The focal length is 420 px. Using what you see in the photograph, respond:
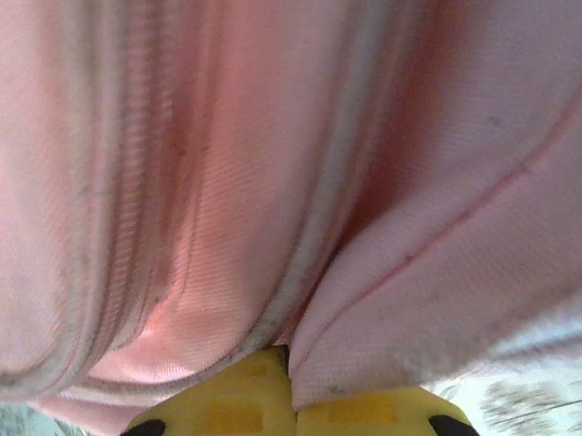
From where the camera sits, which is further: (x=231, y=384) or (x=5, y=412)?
(x=5, y=412)

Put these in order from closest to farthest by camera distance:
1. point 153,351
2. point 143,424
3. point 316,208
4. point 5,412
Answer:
point 143,424 → point 316,208 → point 153,351 → point 5,412

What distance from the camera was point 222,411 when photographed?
0.070m

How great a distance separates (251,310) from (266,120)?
42 millimetres

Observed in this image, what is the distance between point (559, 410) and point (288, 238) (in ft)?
0.314

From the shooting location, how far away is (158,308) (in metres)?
0.103

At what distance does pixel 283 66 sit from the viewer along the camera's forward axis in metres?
0.071

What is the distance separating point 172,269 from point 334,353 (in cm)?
4.4

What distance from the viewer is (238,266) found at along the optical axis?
0.296ft

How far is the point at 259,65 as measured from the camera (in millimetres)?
73

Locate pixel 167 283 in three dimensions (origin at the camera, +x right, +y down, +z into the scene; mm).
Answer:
(-29, 15, 99)

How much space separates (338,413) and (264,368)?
0.020 metres

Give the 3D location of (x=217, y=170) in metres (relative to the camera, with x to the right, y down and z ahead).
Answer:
(-0.015, -0.010, 0.084)

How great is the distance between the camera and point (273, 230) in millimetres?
84

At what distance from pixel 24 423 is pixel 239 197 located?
41.4cm

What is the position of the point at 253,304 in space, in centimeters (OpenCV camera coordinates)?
(-0.8, 1.9, 9.2)

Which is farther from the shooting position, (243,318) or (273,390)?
(243,318)

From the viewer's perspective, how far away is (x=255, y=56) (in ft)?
0.239

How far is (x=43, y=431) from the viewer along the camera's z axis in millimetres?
352

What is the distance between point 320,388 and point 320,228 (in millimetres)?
30

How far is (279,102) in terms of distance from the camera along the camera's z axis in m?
0.074

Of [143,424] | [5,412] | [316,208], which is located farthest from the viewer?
[5,412]

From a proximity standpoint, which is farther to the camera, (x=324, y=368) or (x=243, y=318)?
(x=243, y=318)
